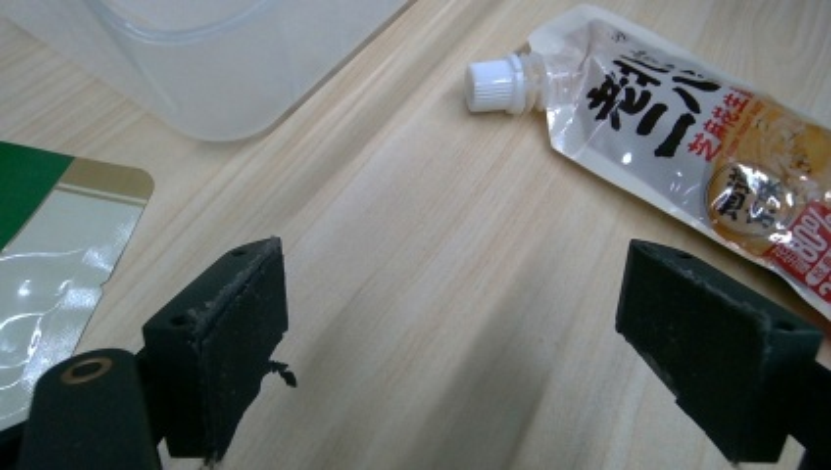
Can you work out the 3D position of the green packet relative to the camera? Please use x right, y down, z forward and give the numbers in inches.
(-4.3, -0.4, 5.3)

